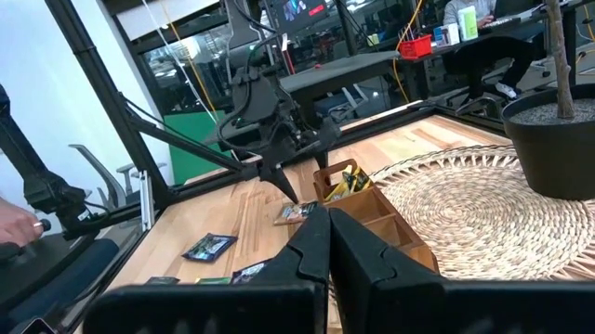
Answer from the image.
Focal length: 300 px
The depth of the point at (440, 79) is 3.08 meters.
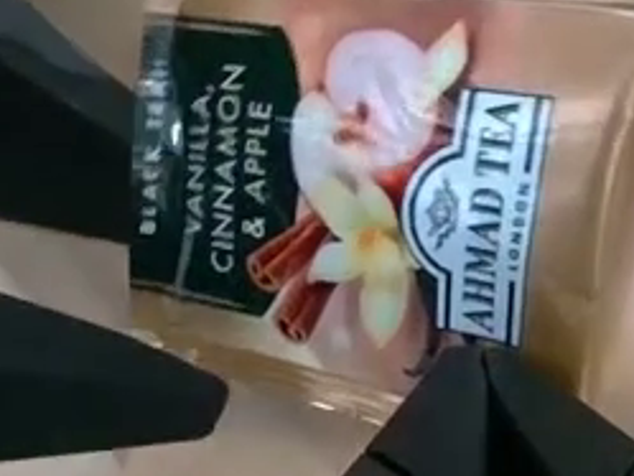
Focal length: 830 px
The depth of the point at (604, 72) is 0.10 meters.
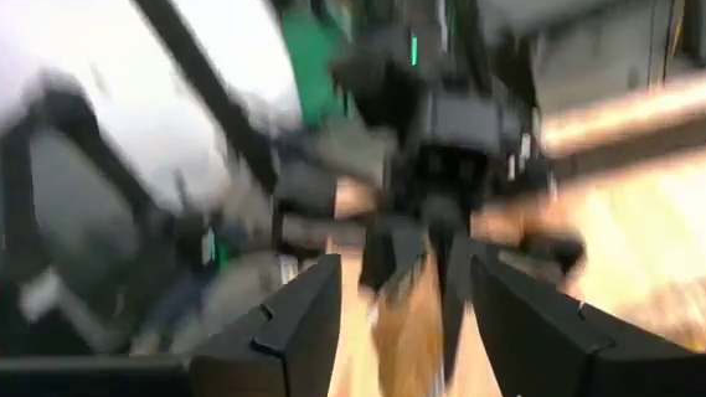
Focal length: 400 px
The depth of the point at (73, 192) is 1.65 meters.
